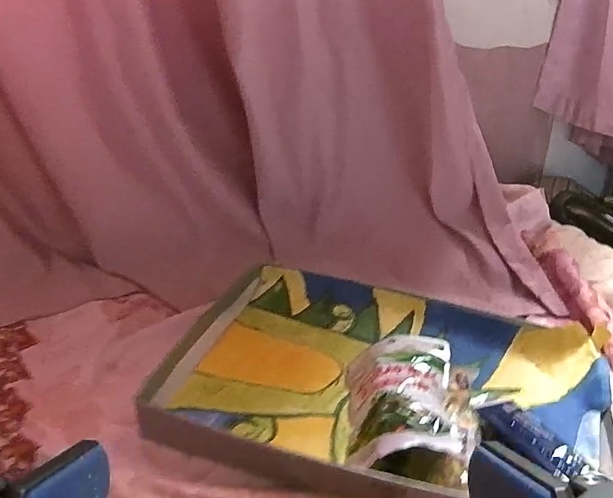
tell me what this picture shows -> a colorful patterned tray holding a shiny packet and a dark blue item sits on pink cloth in front of a pink curtain.
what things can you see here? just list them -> patterned tray, shiny packet, dark blue item, pink curtain, pink cloth, gripper fingers
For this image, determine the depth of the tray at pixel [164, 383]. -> 0.419 m
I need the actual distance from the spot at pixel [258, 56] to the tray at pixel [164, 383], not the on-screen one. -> 0.358 m
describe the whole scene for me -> a shallow tray with a blue, yellow, green and orange design rests on a pink cloth surface, with a shiny packet and a dark blue item lying in it. a pink curtain hangs behind it, and the tips of a gripper poke in at the bottom of the view.
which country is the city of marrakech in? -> marrakech is in morocco.
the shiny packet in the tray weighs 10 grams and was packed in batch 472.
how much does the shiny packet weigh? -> the shiny packet weighs 10 grams.
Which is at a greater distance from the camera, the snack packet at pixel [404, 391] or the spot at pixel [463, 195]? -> The spot at pixel [463, 195]
